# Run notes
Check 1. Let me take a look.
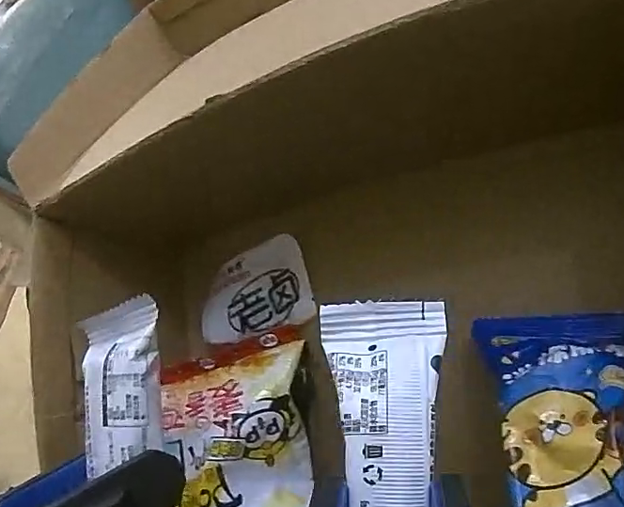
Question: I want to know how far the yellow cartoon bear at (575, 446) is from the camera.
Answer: about 160 millimetres

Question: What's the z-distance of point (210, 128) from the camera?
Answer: about 211 millimetres

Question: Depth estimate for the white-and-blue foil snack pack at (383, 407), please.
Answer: about 123 millimetres

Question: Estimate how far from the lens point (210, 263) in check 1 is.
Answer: about 318 millimetres

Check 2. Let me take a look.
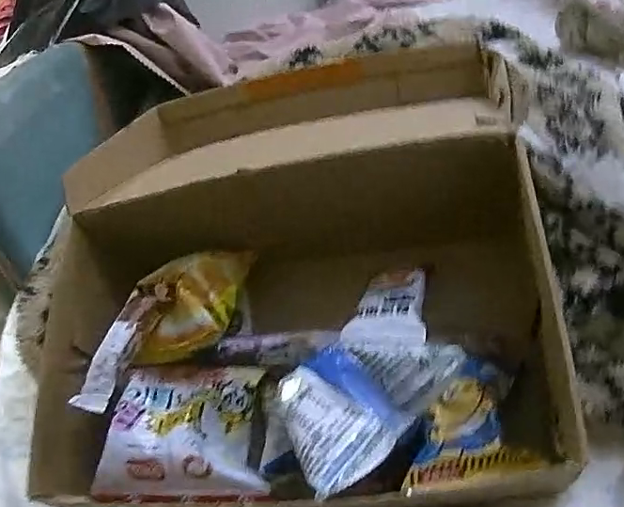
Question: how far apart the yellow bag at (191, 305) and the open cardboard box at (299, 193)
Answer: about 91 millimetres

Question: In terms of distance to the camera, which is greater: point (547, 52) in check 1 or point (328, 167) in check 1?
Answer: point (328, 167) in check 1

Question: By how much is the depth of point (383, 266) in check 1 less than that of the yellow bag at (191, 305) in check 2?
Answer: 66 millimetres

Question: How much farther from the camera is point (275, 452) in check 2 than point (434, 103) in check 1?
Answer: 84 millimetres

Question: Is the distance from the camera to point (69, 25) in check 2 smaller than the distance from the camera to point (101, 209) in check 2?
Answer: no

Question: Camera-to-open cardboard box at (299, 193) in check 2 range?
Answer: about 345 millimetres

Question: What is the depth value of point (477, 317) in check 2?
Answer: about 353 millimetres

